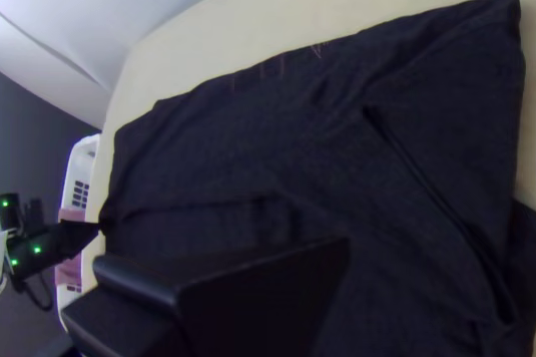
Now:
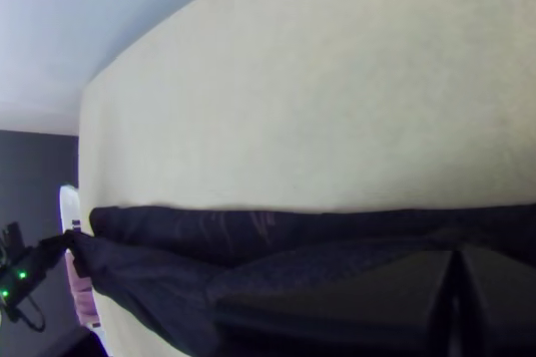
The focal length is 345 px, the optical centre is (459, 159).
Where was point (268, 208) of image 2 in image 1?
[321, 43]
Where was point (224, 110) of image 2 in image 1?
[300, 5]
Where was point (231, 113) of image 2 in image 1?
[306, 5]
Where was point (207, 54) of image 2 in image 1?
out of view
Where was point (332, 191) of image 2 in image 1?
[372, 23]
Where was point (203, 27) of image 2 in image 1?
out of view
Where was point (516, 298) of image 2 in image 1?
on the gripper
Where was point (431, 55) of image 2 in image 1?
out of view
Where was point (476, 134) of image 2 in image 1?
out of view
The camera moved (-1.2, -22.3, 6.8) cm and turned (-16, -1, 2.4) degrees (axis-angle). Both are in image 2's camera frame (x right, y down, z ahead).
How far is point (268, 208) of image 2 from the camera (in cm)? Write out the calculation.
Match in image 1: (321, 43)
Lens distortion: too large to triangulate
Estimated depth ≈ 20.1 cm
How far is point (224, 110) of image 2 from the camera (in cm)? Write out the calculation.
Match in image 1: (300, 5)
Lens distortion: too large to triangulate
Estimated depth ≈ 21.5 cm
